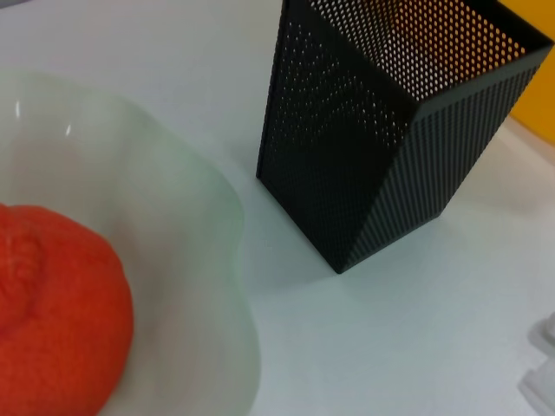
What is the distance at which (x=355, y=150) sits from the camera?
203 millimetres

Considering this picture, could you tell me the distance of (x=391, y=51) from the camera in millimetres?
253

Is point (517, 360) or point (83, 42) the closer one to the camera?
point (517, 360)

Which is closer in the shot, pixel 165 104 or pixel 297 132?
pixel 297 132

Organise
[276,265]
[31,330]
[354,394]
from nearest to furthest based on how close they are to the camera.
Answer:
1. [31,330]
2. [354,394]
3. [276,265]

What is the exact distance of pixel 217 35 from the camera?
1.147 ft

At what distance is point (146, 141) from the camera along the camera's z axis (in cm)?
22.8

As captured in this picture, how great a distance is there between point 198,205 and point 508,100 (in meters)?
0.131

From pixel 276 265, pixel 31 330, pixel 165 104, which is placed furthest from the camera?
pixel 165 104

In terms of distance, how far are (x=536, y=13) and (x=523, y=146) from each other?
0.079 metres

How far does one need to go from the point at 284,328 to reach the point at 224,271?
45 millimetres

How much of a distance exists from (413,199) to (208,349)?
0.109 m

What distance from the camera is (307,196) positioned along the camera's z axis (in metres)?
0.246

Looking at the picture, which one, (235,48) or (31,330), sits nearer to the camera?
(31,330)

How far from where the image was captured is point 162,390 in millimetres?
205

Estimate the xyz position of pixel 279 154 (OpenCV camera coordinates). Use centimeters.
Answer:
(0.4, -2.7, 25.1)

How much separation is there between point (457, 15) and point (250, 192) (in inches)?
5.01

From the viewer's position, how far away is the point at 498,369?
0.237 meters

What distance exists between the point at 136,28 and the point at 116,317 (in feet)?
0.716

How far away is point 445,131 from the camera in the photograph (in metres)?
0.194

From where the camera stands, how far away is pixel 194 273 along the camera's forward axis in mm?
220

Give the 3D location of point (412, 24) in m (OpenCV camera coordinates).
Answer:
(0.063, -0.084, 0.241)

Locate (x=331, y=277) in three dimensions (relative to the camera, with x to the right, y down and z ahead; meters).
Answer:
(0.029, 0.033, 0.255)
